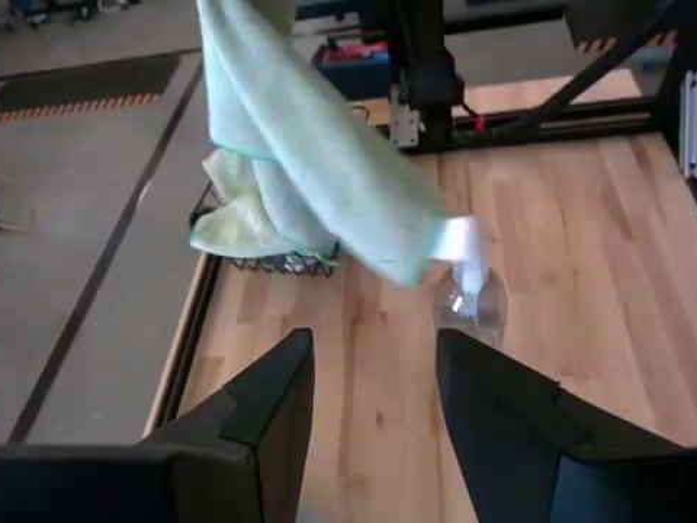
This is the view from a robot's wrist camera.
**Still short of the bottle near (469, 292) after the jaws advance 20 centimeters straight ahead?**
yes

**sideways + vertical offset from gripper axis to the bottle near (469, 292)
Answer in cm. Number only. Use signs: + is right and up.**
[+11.3, -11.4]

